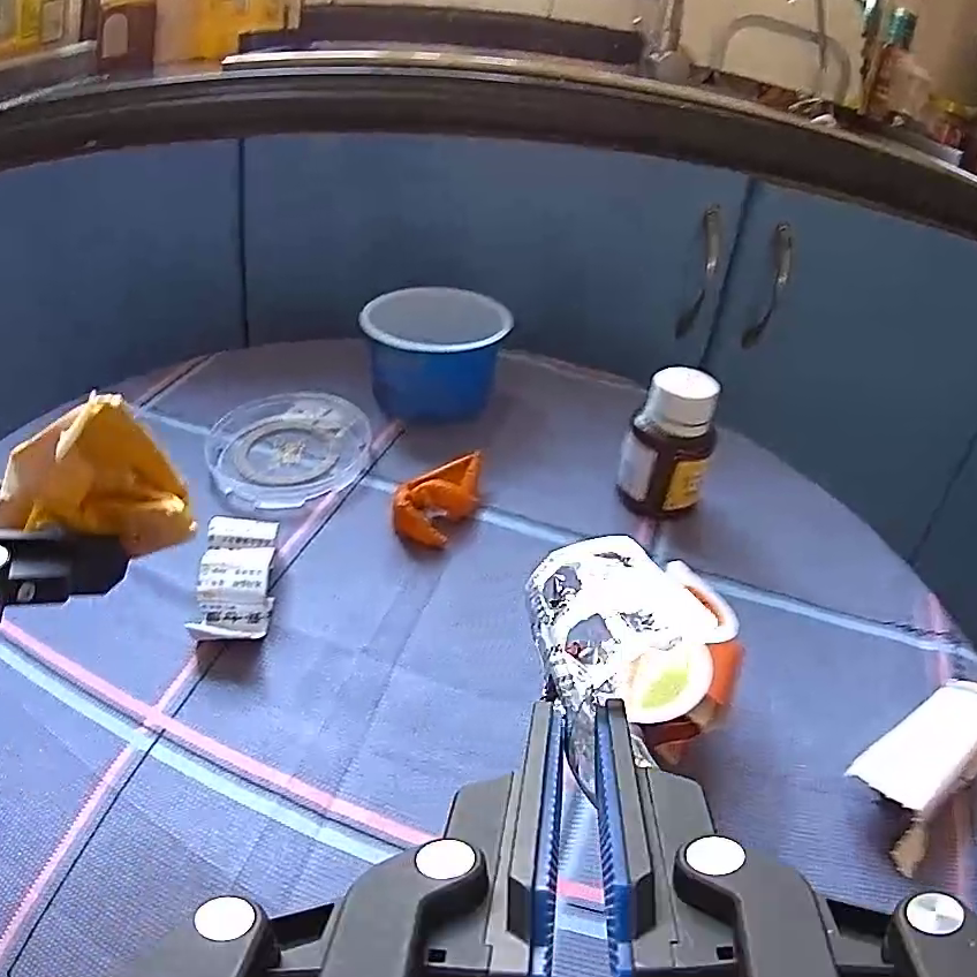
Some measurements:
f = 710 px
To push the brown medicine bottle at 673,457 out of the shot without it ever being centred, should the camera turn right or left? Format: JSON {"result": "left"}
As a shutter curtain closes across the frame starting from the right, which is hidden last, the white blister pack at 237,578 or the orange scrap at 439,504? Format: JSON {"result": "the white blister pack"}
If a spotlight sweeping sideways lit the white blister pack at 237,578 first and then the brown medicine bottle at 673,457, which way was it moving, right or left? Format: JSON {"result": "right"}
